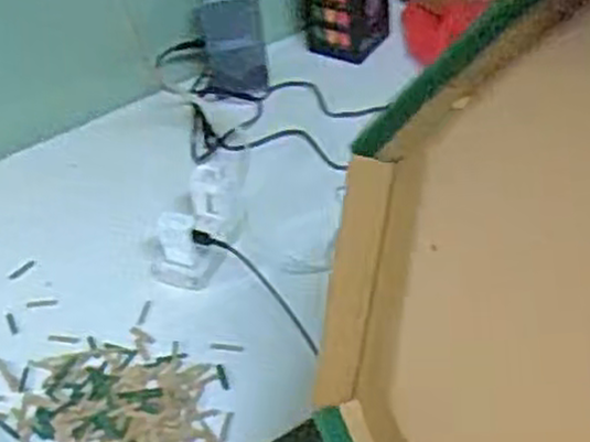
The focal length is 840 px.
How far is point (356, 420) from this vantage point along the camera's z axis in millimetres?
528

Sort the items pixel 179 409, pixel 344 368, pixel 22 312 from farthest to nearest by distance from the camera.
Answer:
pixel 22 312, pixel 179 409, pixel 344 368

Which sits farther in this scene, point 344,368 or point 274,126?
point 274,126

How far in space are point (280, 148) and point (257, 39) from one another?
16.5 cm

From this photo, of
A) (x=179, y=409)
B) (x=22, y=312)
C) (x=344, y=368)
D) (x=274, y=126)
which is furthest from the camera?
(x=274, y=126)

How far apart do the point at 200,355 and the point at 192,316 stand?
0.169 feet

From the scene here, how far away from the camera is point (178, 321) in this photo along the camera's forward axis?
84.3cm

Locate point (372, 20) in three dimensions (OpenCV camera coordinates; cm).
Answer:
(10.1, -26.2, 111.1)

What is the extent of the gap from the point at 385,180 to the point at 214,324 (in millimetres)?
376

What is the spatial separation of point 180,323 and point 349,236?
1.238 ft

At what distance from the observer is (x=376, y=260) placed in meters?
0.51

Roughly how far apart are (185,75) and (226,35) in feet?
0.24

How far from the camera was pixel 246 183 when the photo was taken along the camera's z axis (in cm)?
96.4

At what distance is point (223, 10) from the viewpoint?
1.06m

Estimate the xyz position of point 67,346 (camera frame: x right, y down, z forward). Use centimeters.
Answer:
(-22.6, 12.5, 83.6)

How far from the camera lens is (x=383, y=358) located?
53.1 cm

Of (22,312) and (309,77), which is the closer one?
(22,312)

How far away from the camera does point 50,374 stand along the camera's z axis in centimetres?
81.1

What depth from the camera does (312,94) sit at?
109.2cm

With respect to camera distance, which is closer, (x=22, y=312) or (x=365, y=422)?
(x=365, y=422)

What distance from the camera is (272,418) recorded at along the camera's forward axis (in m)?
0.75

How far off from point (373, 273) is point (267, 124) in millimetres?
561

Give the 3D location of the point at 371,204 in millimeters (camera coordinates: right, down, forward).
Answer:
(45, -10, 502)
